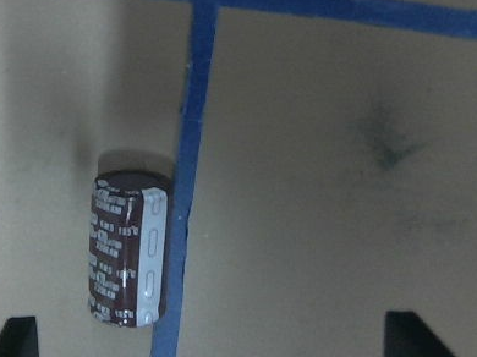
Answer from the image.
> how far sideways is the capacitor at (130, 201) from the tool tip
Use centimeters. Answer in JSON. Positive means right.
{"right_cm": -2.4}
